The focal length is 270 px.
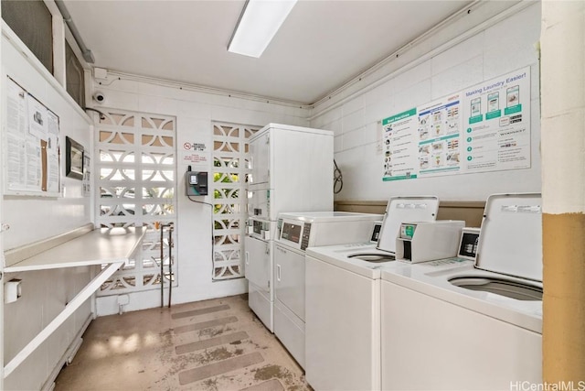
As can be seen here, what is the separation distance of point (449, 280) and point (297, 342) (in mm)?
1363

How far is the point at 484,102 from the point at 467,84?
207mm

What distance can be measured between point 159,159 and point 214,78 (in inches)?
47.5

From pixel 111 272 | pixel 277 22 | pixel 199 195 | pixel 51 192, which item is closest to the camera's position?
pixel 111 272

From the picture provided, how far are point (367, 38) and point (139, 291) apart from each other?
3.69 meters

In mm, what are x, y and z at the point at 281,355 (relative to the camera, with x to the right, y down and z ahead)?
(-90, 1371, 2277)

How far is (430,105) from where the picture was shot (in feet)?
7.41

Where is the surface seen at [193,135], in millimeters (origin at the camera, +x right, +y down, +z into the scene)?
(-1276, -776, 3418)

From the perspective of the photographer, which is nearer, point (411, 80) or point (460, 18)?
point (460, 18)

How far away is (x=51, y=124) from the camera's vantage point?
1.78 m

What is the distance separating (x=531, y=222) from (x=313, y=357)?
1.55 m

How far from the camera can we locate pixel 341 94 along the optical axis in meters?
3.38

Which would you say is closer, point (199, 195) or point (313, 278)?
point (313, 278)

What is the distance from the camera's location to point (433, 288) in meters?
1.09

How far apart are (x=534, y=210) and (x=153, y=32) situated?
305 centimetres

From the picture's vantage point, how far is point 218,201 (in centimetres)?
355

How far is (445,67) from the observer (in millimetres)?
2148

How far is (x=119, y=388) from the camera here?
1.89m

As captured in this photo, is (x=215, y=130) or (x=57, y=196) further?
(x=215, y=130)

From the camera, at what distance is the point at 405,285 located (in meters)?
1.21

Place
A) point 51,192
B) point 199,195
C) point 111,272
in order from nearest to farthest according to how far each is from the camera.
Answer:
point 111,272 < point 51,192 < point 199,195

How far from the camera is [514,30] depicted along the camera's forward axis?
1722 mm

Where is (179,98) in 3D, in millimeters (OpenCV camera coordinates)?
(-1422, -1220, 3346)
